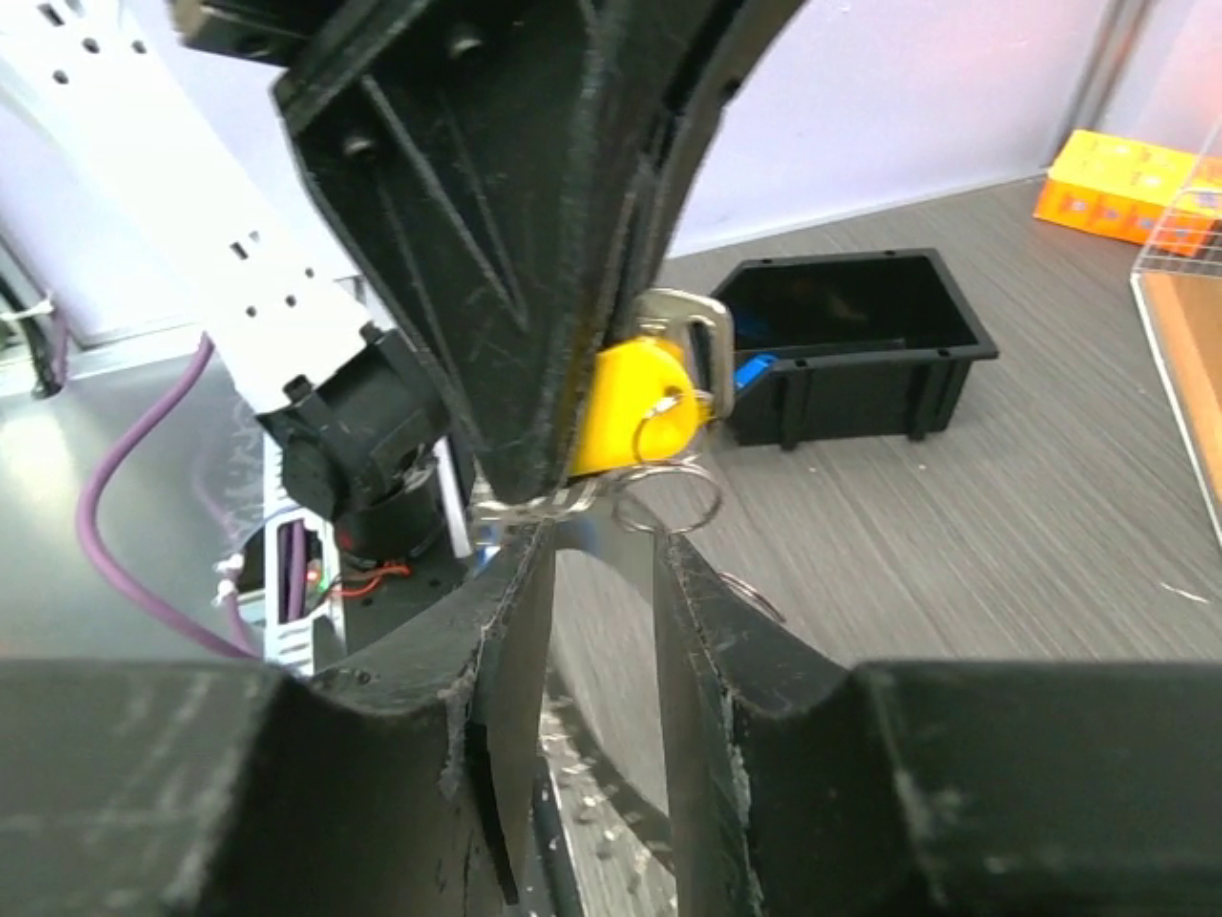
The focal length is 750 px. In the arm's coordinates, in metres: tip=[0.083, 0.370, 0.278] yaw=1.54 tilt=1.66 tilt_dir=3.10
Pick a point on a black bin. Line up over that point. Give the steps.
Black bin: pixel (881, 358)
Where the gripper would land: (648, 905)
Error right in the picture ≈ 0.155 m
Error up in the picture ≈ 0.274 m
Picture right, in the arm's axes = (cos(yaw), sin(yaw)) = (cos(1.54), sin(1.54)) = (0.031, 1.000)
Picture up, in the arm's axes = (-sin(yaw), cos(yaw)) = (-1.000, 0.031)
Move = error right · picture right + error up · picture up = 0.155 · (0.031, 1.000) + 0.274 · (-1.000, 0.031) = (-0.269, 0.163) m
New position = tip + move = (0.083, 0.370) + (-0.269, 0.163) = (-0.186, 0.533) m
Distance to move = √((-0.269)² + 0.163²) = 0.315 m
Lined up already (within 0.02 m)? 0.315 ≥ 0.02, so no
